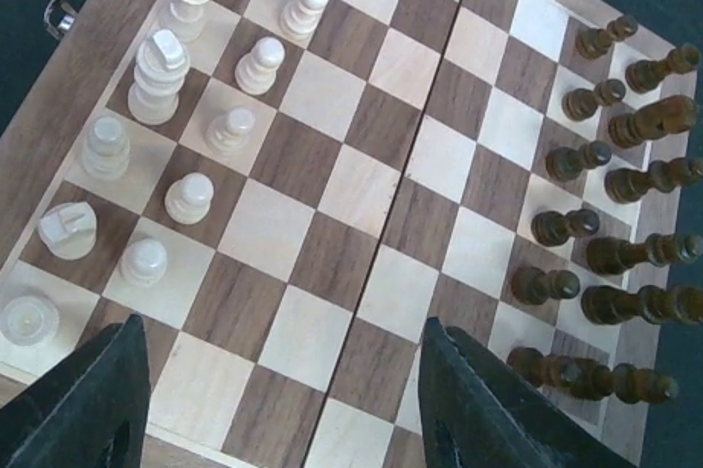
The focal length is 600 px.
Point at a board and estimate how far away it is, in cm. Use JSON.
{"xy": [353, 215], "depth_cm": 23.8}
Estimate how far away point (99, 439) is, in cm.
7.4
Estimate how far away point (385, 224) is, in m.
0.241
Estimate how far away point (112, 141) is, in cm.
17.8
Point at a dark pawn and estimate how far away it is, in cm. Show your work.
Pixel: (552, 229)
Edge pixels: (533, 229), (598, 226)
Size in pixels = sqrt((598 - 533)**2 + (229 - 226)**2) = 65 px
Physical size ~ 2.8 cm
Distance = focal length * physical size / size in pixels = 600 * 2.8 / 65 = 25.8 cm
